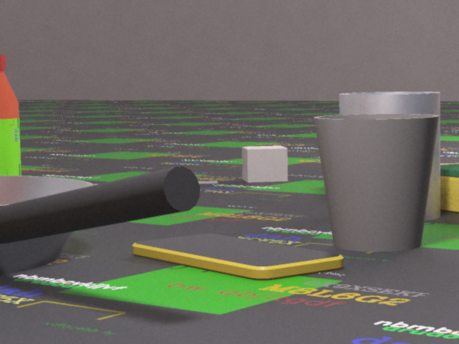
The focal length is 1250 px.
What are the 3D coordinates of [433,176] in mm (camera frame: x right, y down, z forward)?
(159, 4, 971)

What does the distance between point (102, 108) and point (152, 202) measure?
3.18 metres

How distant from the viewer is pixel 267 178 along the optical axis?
1306 mm

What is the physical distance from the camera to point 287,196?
1167 mm

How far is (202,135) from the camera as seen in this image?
2218 mm

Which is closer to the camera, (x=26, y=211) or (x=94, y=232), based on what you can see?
(x=26, y=211)

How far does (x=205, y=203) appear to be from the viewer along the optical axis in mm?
1120

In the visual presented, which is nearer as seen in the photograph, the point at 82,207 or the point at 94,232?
the point at 82,207

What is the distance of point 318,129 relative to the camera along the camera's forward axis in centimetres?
82.6

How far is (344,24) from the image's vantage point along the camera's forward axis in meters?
4.03

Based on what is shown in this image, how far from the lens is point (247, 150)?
4.266 feet

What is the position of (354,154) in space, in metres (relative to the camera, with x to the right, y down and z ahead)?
(0.081, -0.011, 0.803)

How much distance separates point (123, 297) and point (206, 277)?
0.239 feet

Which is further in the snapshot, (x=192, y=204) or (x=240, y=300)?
(x=240, y=300)

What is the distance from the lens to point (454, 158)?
1574mm

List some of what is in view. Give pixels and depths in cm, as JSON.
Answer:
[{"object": "cup", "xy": [376, 178], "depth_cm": 80.2}, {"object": "phone", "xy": [239, 256], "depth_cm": 74.9}]

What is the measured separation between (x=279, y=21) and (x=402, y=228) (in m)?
3.42

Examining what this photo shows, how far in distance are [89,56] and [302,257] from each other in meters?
4.07
